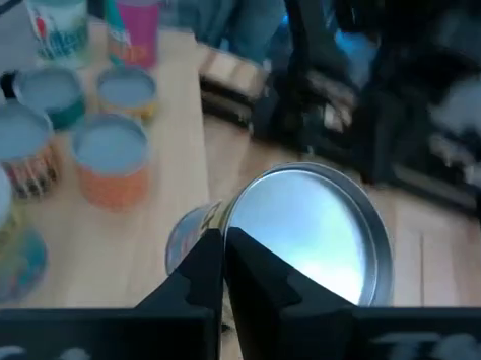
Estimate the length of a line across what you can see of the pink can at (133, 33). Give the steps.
Actual size ≈ 5.5 cm
Endpoints: (109, 33), (157, 33)
Apparent size = 157 − 109 = 48 px
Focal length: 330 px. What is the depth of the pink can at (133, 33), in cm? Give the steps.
Depth = focal length × actual size / apparent size = 330 × 5.5 / 48 = 37.8 cm
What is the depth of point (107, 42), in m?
0.422
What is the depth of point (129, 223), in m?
0.289
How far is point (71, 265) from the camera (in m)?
0.261
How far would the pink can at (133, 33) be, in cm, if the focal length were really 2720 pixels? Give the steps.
Depth = focal length × actual size / apparent size = 2720 × 5.5 / 48 = 311.7 cm
